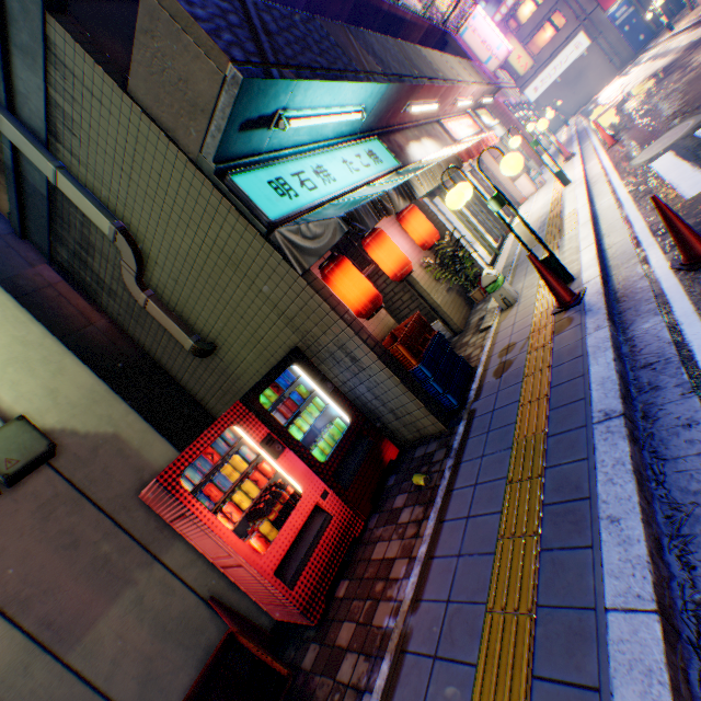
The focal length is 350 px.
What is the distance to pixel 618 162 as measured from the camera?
9070mm

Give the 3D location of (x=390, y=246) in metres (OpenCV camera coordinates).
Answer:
(0.64, -1.66, 5.61)

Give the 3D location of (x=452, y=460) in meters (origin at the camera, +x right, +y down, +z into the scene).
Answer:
(1.11, 1.20, 3.81)

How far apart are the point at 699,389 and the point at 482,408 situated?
1.95 meters

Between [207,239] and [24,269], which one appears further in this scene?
[24,269]

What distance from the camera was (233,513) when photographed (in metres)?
3.47

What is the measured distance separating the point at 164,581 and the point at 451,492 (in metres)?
3.03

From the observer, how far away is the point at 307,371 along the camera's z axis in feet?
15.2

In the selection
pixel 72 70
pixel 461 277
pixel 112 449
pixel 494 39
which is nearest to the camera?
pixel 112 449

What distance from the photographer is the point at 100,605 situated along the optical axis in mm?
3217

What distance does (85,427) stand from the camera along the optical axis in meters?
3.76

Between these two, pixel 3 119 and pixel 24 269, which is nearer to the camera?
pixel 3 119

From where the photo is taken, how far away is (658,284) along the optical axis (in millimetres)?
3877

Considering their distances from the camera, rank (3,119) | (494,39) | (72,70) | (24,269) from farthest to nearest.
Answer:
(494,39), (24,269), (3,119), (72,70)

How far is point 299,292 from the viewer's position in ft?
14.2

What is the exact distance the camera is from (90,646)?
3066 millimetres

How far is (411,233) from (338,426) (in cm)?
423

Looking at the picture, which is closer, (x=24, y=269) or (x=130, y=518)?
(x=130, y=518)

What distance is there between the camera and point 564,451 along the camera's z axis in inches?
108

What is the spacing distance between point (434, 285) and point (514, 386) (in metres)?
3.75

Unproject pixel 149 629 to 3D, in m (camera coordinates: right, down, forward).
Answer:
(-1.91, 2.65, 3.33)

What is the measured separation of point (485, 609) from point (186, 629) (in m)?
3.00

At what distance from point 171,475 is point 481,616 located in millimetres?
2697
